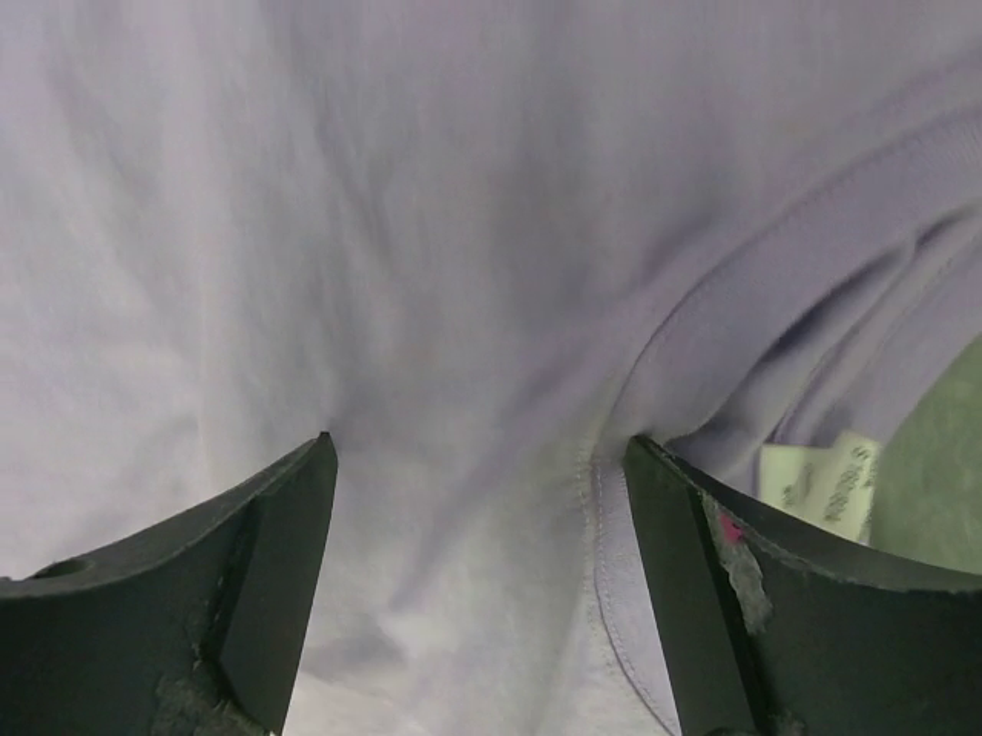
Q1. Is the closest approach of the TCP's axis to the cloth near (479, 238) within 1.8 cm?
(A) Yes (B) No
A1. (B) No

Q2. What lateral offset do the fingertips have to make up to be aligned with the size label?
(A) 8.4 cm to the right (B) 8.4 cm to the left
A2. (A) 8.4 cm to the right

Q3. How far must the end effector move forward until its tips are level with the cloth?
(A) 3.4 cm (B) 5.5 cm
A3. (A) 3.4 cm

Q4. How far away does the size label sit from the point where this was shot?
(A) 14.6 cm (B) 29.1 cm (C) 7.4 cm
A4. (A) 14.6 cm

